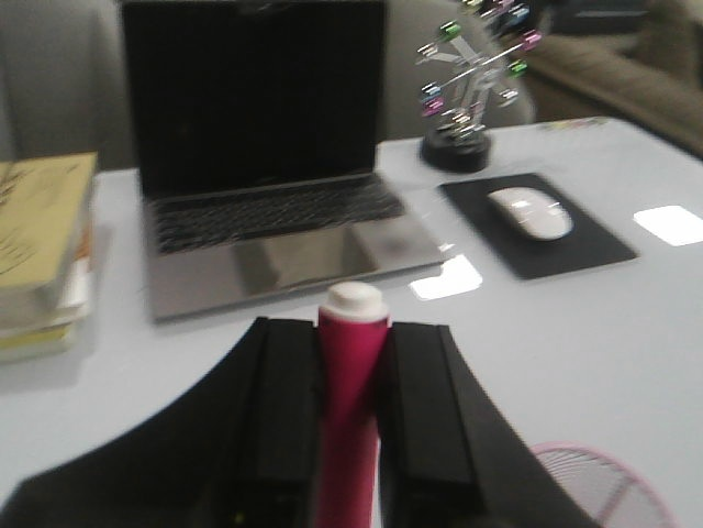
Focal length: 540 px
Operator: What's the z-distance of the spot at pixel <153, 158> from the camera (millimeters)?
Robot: 624 mm
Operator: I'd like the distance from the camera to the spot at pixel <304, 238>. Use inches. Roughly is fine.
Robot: 23 in
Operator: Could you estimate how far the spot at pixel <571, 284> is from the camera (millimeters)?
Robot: 575 mm
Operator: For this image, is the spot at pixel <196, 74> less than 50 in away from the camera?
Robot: yes
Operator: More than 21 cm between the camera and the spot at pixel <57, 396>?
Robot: yes
